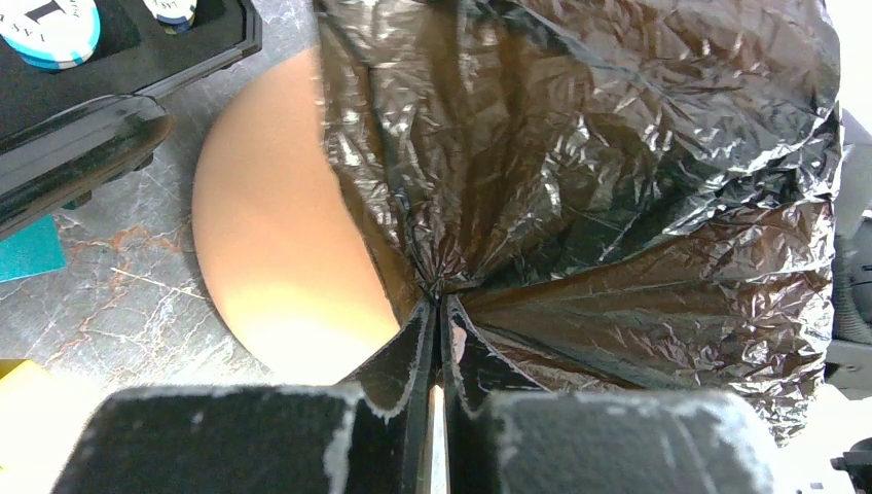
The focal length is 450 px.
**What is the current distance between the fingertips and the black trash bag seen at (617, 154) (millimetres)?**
72

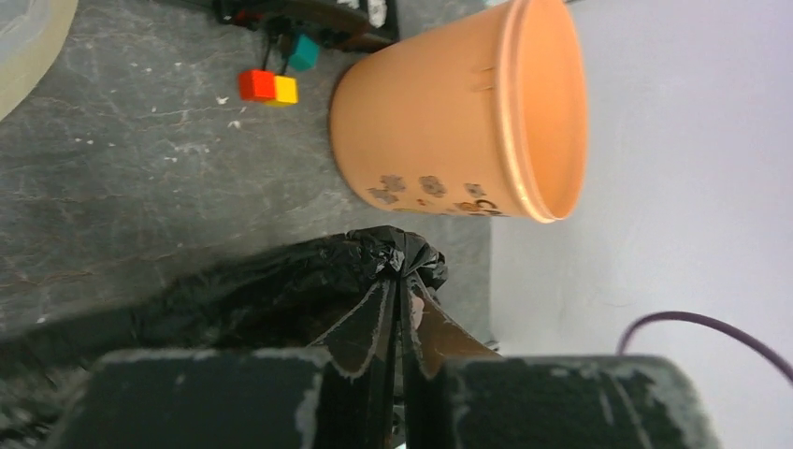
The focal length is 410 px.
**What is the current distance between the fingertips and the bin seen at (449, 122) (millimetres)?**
255

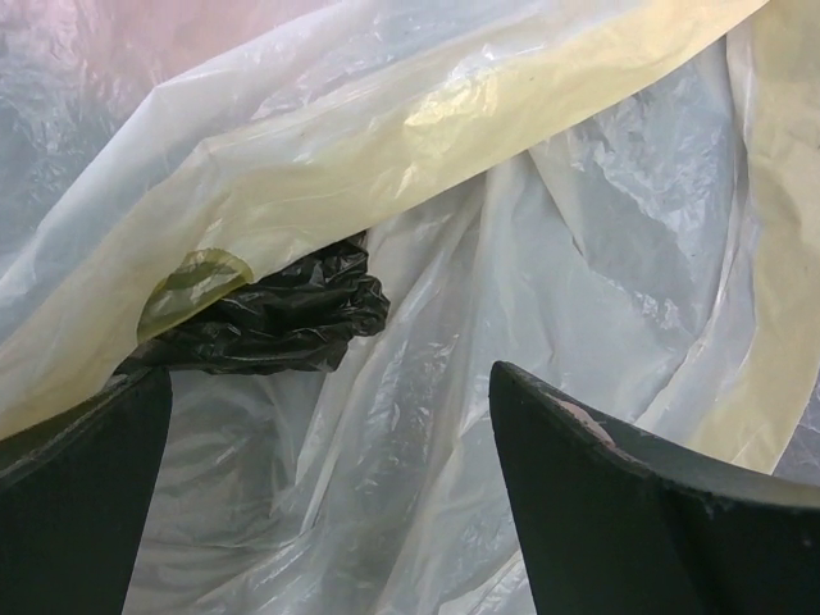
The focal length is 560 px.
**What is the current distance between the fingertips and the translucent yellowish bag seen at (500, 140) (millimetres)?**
80

